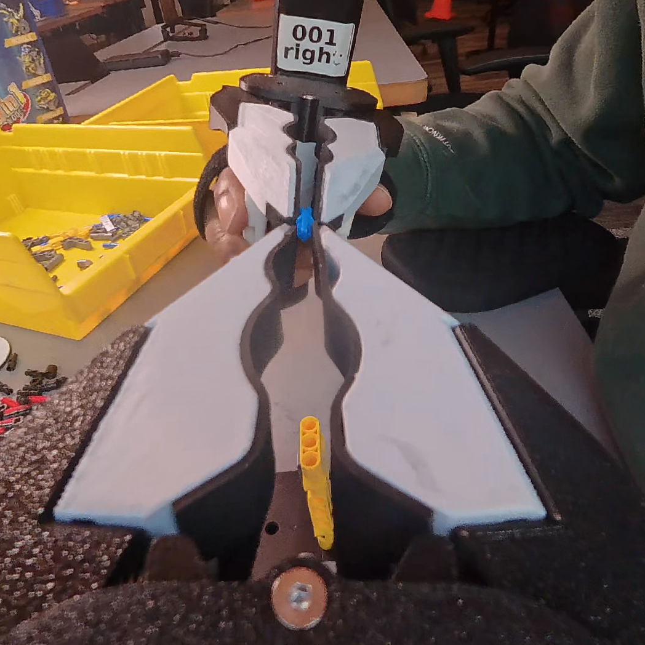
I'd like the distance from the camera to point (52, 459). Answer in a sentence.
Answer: Point (52, 459) sits about 72 millimeters away.
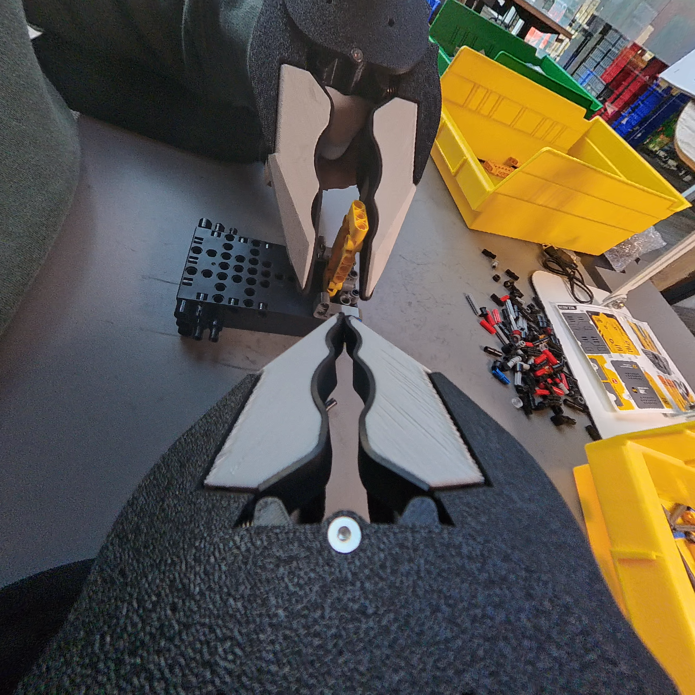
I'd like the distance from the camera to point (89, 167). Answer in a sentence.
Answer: Point (89, 167) sits about 203 millimeters away.
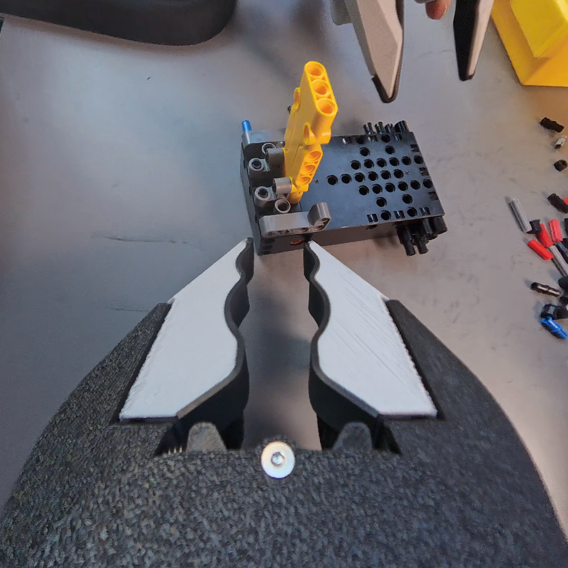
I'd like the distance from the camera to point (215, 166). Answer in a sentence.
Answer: Point (215, 166) sits about 172 millimeters away.
